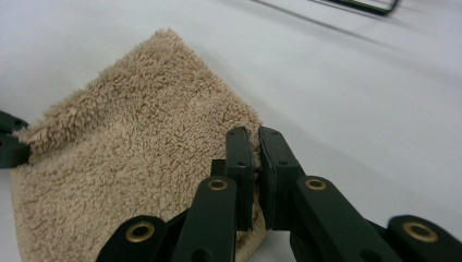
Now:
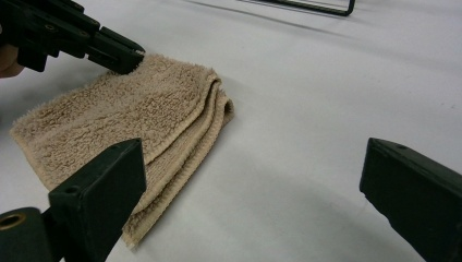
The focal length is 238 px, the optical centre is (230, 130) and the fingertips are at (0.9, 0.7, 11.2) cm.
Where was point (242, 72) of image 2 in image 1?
[254, 85]
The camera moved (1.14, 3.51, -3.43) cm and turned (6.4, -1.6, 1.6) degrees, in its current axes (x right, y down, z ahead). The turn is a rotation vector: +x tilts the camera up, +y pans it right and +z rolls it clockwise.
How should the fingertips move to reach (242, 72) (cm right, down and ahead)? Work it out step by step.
Match in image 1: (254, 85)
Lens distortion: small
With the camera's turn undone = (254, 85) rotated by (-6.4, 1.6, -1.6) degrees = (259, 111)
Shift in y = 111 - 72 = 39 px
Pixels from centre = 111 - 130 = -19 px
Depth = (focal length × move down - pixels from centre × move ahead) / shift = (238 × 3.51 - (-19) × (-3.43)) / 39 = (835.38 - 65.17) / 39 = 770.21 / 39 = 19.7 cm
Right of the camera = (x - centre x) × depth / focal length = (242 - 230) × 19.7 / 238 = 1.0 cm
Down from the camera = (y - centre y) × depth / focal length = (72 - 130) × 19.7 / 238 = -4.8 cm
From the fingertips = (right, down, depth) - fingertips = (1.0, -4.8, 19.7) - (0.9, 0.7, 11.2) = (0.1, -5.5, 8.5) cm
Between the fingers? no
